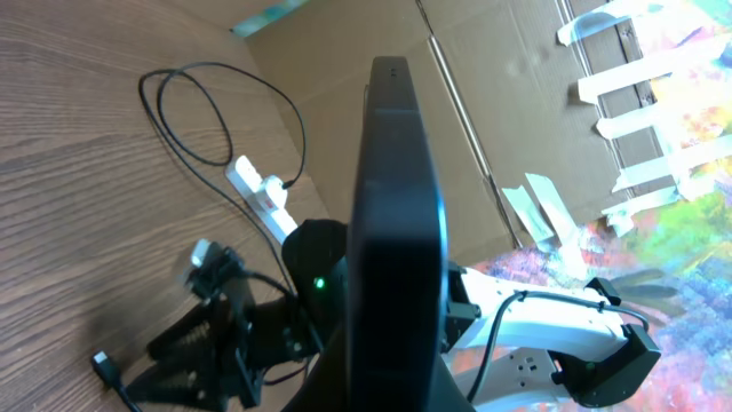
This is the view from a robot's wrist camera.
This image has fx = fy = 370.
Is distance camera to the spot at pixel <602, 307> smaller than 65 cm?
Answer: Yes
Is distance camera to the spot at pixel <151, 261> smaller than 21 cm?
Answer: No
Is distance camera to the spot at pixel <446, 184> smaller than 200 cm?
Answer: Yes
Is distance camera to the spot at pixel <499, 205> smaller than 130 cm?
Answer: Yes
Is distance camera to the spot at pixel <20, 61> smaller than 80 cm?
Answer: Yes
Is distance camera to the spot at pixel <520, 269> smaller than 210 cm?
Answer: Yes
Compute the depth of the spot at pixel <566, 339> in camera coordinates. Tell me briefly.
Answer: Approximately 37.1 cm.
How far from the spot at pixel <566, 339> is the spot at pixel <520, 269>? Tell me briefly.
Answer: roughly 71.0 cm
